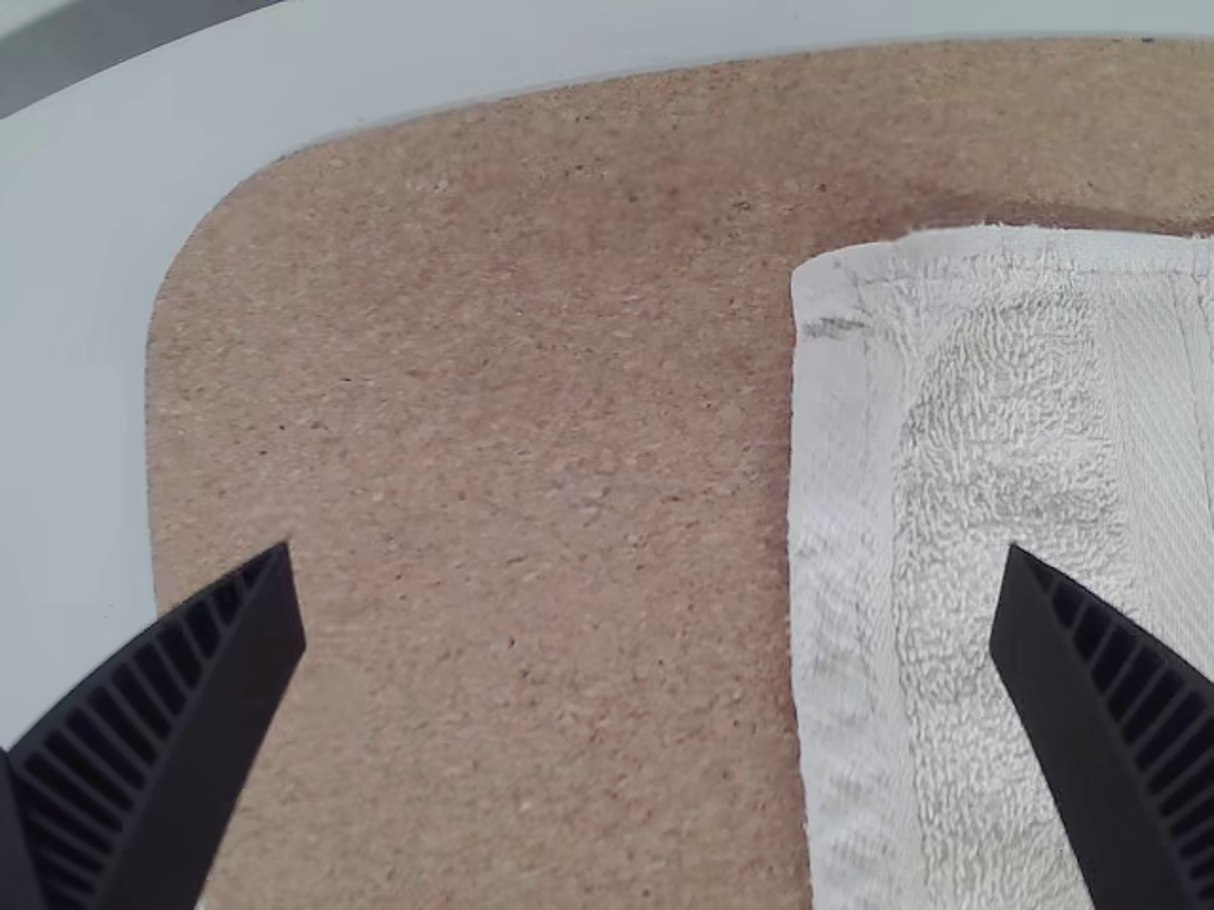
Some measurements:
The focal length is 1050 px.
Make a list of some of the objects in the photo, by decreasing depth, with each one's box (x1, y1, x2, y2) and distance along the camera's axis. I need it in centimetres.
- brown cork mat: [148, 42, 1214, 910]; 18.0 cm
- white towel: [789, 228, 1214, 910]; 17.4 cm

